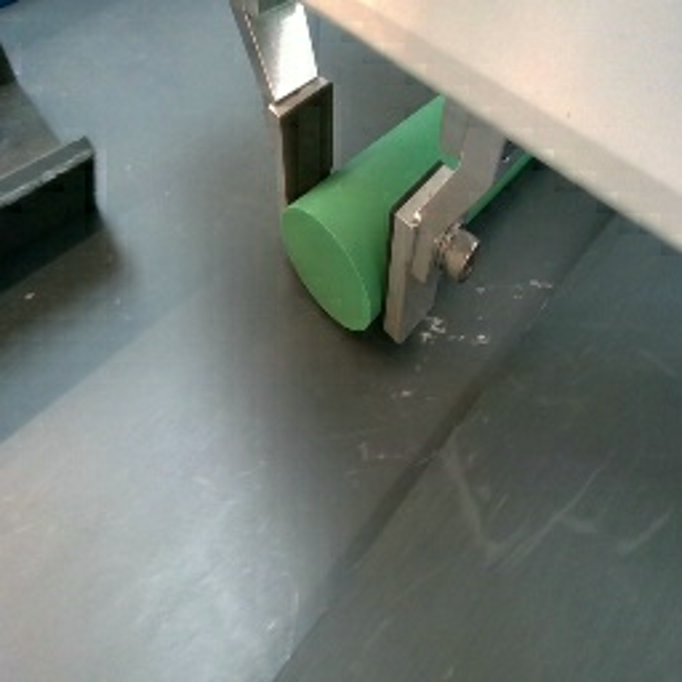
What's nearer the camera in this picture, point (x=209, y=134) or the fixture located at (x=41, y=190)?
fixture located at (x=41, y=190)

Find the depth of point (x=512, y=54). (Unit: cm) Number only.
6.7

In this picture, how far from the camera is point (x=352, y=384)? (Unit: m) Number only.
0.139

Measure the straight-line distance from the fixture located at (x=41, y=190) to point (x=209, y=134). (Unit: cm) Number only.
8.3

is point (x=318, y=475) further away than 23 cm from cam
Nope.

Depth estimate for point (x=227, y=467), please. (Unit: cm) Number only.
12.4

